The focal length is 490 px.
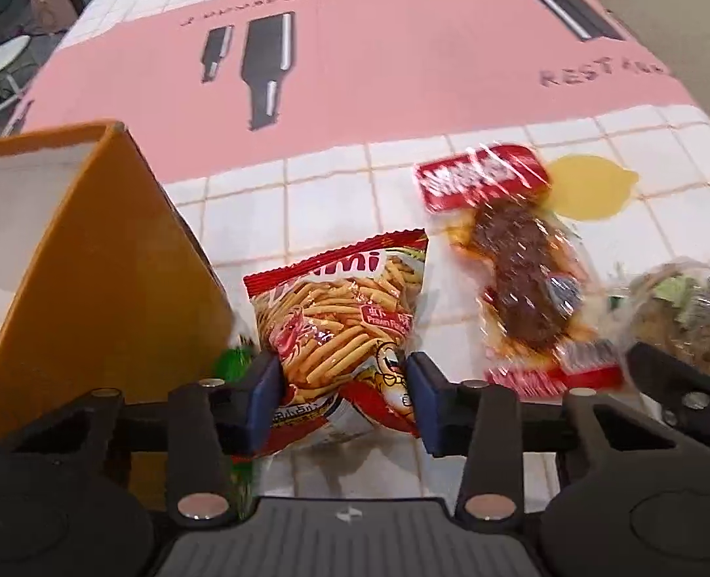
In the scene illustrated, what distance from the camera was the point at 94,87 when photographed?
38.0 cm

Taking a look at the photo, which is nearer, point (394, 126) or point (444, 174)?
point (444, 174)

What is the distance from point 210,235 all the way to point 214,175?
0.047m

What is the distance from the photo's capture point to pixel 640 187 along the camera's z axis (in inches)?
9.24

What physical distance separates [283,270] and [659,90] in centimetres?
28.8

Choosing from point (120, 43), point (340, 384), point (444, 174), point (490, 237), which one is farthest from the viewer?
point (120, 43)

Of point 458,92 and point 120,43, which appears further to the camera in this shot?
point 120,43

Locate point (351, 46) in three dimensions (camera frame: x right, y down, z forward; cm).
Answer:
(-0.3, -18.5, 34.4)

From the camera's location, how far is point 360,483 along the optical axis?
18.0cm

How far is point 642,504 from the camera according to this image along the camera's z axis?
0.185 feet

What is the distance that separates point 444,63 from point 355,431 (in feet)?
0.848

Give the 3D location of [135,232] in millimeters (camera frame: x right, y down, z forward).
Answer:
(-69, -17, 144)

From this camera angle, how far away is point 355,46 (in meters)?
0.344

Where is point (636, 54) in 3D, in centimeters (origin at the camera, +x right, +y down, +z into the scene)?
(21.6, -17.3, 29.7)

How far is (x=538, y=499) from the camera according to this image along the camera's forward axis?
0.528 feet

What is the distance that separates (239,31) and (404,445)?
375 millimetres

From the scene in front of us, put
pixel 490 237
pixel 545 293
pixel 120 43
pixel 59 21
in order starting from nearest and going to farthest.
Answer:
pixel 545 293, pixel 490 237, pixel 120 43, pixel 59 21

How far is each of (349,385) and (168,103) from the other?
29.4 centimetres

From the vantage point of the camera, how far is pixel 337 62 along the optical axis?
334mm

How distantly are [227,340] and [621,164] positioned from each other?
0.761ft

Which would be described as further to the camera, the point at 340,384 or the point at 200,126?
the point at 200,126

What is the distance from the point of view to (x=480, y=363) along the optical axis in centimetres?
19.9

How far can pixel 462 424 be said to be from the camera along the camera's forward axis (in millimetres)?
101
